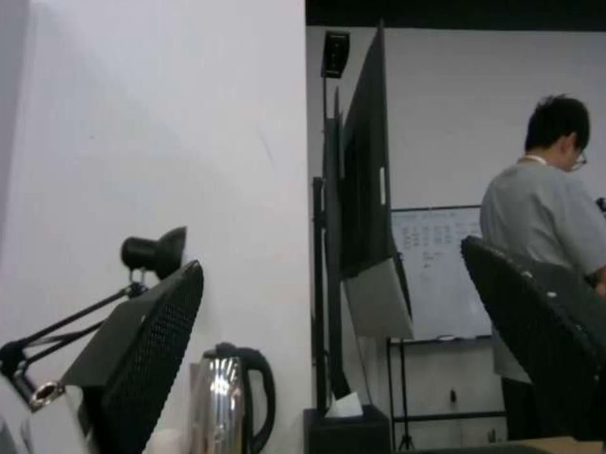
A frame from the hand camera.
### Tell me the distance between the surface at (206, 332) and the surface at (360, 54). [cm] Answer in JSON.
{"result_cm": 319}

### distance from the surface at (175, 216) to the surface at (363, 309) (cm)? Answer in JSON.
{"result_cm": 146}

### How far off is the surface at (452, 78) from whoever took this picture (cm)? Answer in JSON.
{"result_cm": 334}

